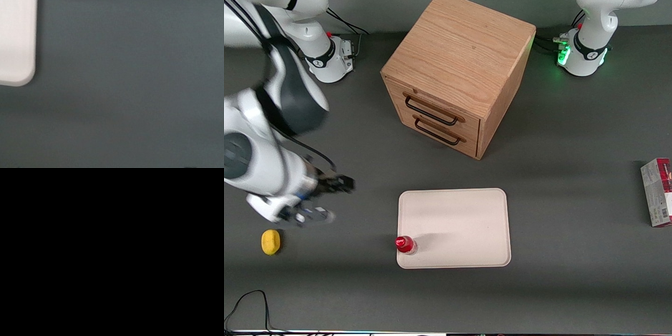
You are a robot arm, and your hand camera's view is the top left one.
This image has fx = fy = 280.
> Straight-line distance, the spot at (45, 92) to the spot at (187, 63) in cm?
roughly 24.6 cm
> Tell me the distance from the viewpoint to the spot at (121, 119). Report lengths in cm.
Around 48.9 cm.
> Depth to the spot at (23, 68), please. Report lengths in cm.
It's 46.2 cm away.
> Given 90 cm, is the spot at (220, 38) nearer the camera than that? (yes/no)
yes
